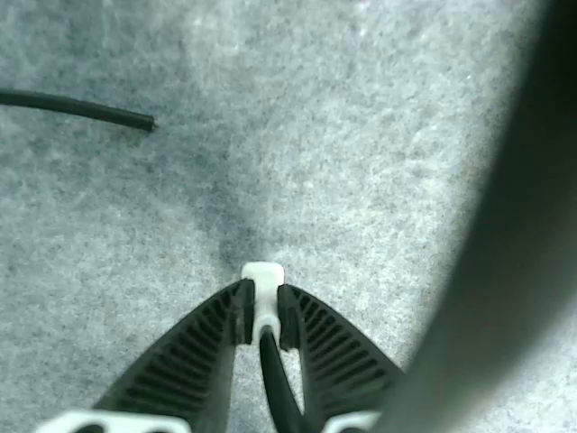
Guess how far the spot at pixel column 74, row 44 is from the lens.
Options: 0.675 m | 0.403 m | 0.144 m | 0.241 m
0.144 m

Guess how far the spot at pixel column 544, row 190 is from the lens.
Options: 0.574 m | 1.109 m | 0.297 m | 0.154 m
0.154 m

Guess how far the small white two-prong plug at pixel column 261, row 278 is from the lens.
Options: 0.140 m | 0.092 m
0.140 m

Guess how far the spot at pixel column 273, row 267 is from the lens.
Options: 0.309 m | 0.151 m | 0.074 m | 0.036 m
0.151 m

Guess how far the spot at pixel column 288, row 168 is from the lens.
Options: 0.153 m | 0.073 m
0.153 m

